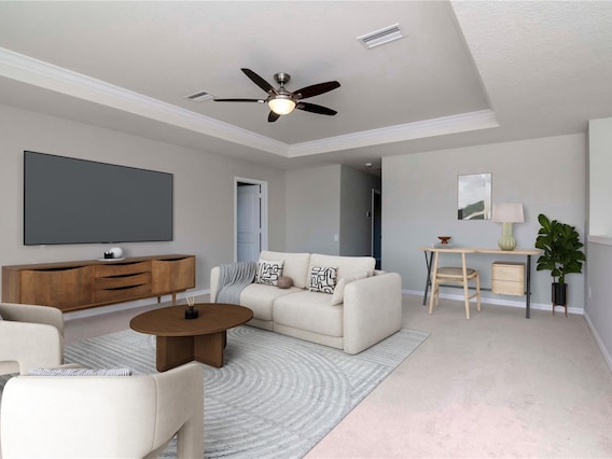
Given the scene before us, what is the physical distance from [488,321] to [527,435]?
2552 millimetres

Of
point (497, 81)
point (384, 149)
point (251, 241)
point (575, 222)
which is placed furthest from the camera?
point (251, 241)

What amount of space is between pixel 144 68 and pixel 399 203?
4371 millimetres

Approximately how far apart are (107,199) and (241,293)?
2.34 m

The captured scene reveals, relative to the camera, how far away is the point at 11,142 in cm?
397

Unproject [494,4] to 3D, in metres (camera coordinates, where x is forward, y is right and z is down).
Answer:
(2.04, 1.10, -1.32)

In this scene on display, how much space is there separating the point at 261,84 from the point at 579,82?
2.77 meters

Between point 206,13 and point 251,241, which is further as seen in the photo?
point 251,241

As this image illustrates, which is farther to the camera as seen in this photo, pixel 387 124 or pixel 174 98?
pixel 387 124

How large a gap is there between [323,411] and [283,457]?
48cm

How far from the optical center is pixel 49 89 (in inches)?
137

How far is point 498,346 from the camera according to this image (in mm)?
3359

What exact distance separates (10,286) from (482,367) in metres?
4.64

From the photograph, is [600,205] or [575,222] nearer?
[600,205]

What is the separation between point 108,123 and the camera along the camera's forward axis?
4485 millimetres

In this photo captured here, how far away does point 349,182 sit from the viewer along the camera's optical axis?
24.4 feet

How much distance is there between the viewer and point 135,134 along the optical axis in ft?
16.3

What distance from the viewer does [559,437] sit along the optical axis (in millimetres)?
1894

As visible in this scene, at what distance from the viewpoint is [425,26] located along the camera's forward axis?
2.65 metres

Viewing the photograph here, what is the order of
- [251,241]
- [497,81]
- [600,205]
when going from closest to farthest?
1. [497,81]
2. [600,205]
3. [251,241]

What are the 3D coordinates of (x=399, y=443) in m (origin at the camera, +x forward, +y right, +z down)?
(1.86, 0.49, 1.13)

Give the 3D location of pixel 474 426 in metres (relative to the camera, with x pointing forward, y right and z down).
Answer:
(2.01, 0.97, 1.13)

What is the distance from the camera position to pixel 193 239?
590 centimetres
